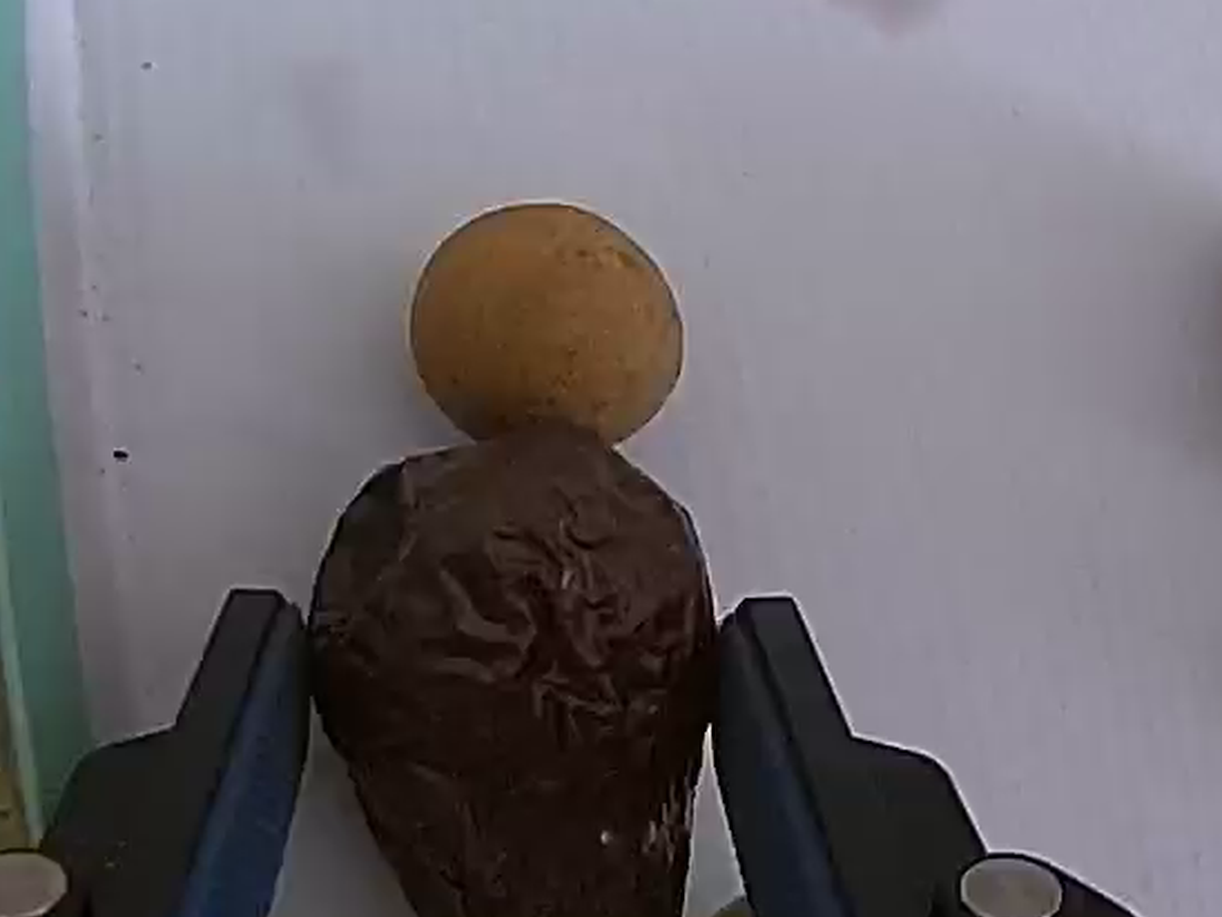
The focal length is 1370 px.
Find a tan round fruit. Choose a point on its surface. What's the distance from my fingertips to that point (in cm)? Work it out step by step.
Where the fingertips would meet: at (491, 625), depth ≈ 13.1 cm
Tan round fruit: at (542, 320), depth ≈ 12.9 cm
Ahead = object depth − fingertip depth = 12.9 − 13.1 = -0.2 cm
Right of the fingertips ≈ 0.5 cm
Down from the fingertips ≈ -3.0 cm
Total distance = √(ahead² + right² + down²) = √((-0.2)² + 0.5² + (-3.0)²) = 3.0 cm
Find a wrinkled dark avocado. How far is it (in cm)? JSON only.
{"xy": [518, 730], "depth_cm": 10.9}
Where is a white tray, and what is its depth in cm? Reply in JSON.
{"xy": [917, 83], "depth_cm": 17.3}
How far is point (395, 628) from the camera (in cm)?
11.0
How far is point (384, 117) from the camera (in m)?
0.158
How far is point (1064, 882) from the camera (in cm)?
7.4
